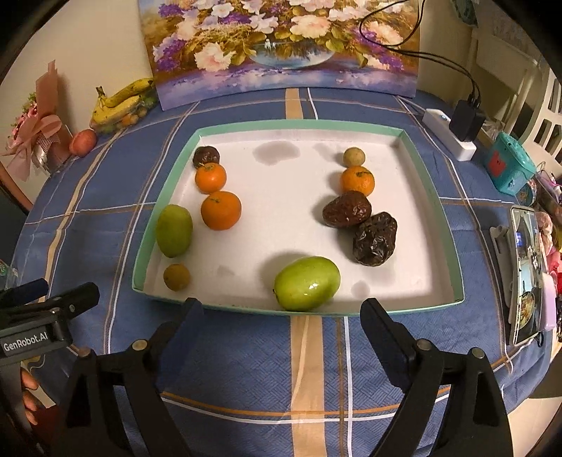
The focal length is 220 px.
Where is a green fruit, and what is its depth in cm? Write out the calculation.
Pixel: (307, 283)
Edges: (276, 298), (337, 268)
Size in pixels = sqrt((337 - 276)^2 + (298 - 268)^2) = 68 px
Physical size ≈ 4.8 cm
Depth = focal length * physical size / size in pixels = 220 * 4.8 / 68 = 15.5 cm
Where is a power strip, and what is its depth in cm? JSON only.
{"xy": [436, 119], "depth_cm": 26.0}
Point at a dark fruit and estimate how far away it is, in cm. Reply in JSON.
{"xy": [206, 154], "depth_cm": 22.6}
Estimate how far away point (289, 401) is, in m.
0.132
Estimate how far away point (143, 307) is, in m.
0.176
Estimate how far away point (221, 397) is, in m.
0.135
